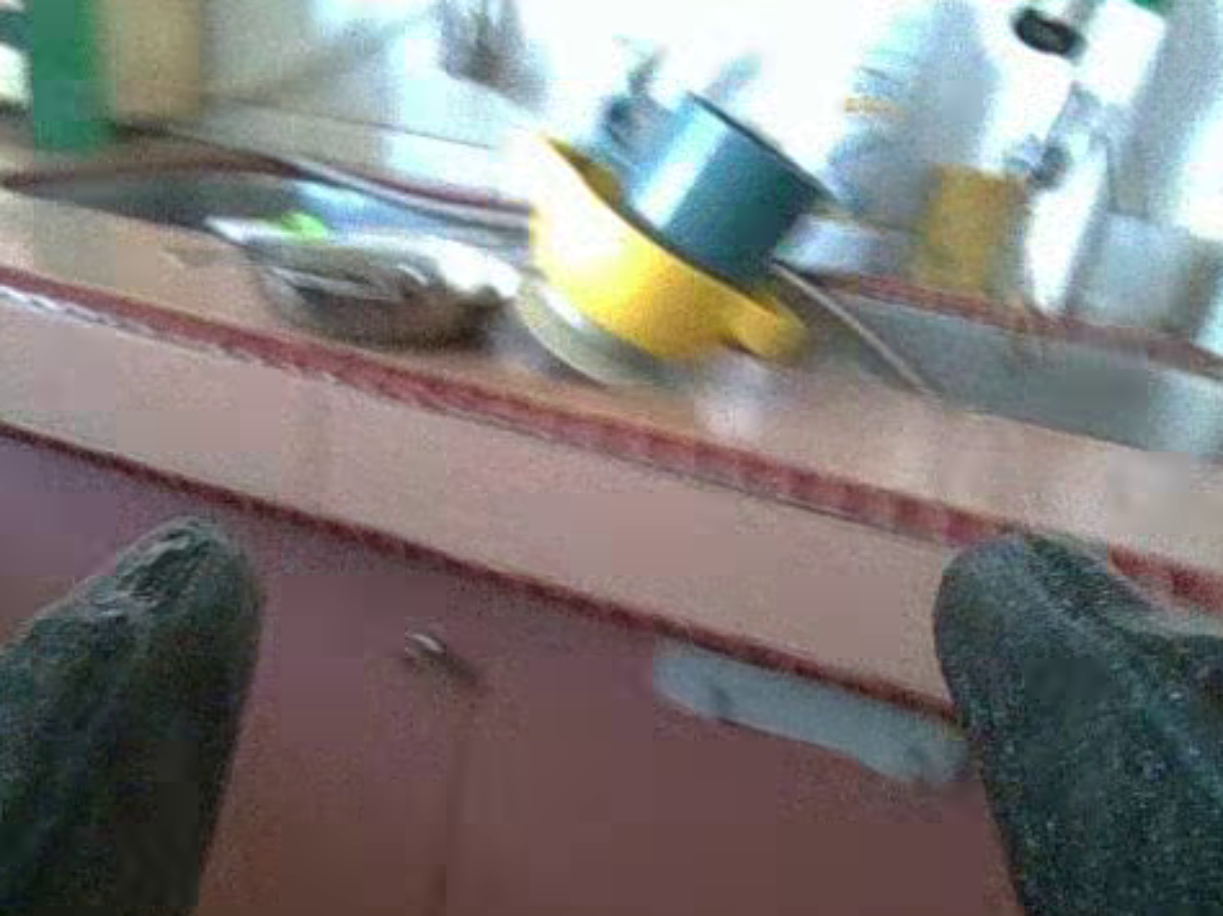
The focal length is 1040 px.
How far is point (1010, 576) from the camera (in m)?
0.089
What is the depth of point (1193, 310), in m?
0.762
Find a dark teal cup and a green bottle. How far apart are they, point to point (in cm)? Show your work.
Dark teal cup: at (710, 187), depth ~ 41.0 cm
Green bottle: at (78, 68), depth ~ 77.3 cm
Offset in the image plane ~ 45.6 cm
Depth offset = 77.3 - 41.0 = 36.3 cm
Distance = sqrt(offset in the image plane**2 + depth offset**2) = sqrt(45.6**2 + 36.3**2) = 58.3 cm
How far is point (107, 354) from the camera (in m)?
0.462
